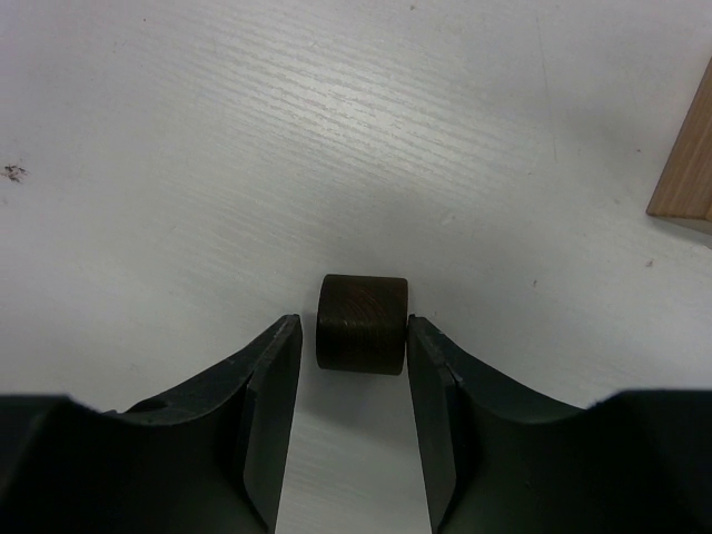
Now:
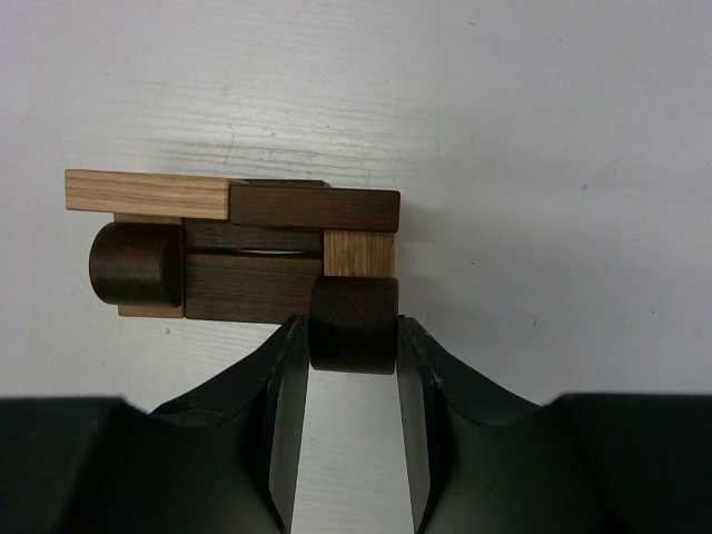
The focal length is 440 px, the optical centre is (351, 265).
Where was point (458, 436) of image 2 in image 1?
on the gripper
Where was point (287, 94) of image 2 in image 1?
out of view
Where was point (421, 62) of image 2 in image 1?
out of view
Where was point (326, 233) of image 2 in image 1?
out of view
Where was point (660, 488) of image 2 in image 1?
on the gripper
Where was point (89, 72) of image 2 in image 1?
out of view
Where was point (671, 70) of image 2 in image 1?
out of view
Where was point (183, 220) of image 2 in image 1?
out of view
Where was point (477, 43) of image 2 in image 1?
out of view
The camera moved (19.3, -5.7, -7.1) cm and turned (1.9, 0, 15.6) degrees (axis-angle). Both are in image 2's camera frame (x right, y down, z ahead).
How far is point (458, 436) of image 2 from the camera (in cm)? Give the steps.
Same point in image 1: it moves with the camera, so can't triangulate
Estimated depth ≈ 5.9 cm
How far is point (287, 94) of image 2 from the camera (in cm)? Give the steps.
Same point in image 1: out of view, so can't triangulate
Estimated depth ≈ 20.3 cm
